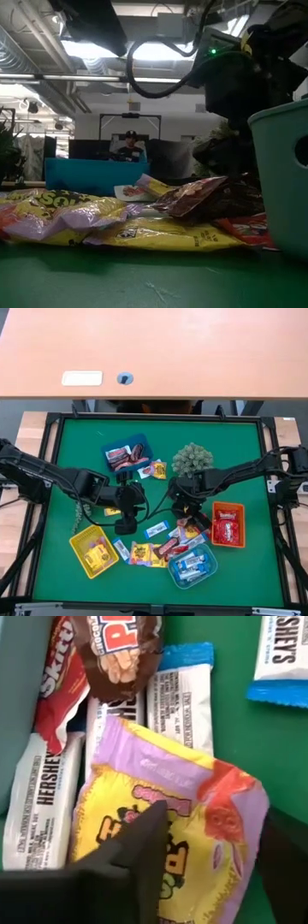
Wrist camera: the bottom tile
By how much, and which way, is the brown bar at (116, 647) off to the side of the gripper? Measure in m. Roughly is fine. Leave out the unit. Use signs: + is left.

0.03

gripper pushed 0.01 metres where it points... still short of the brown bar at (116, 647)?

yes

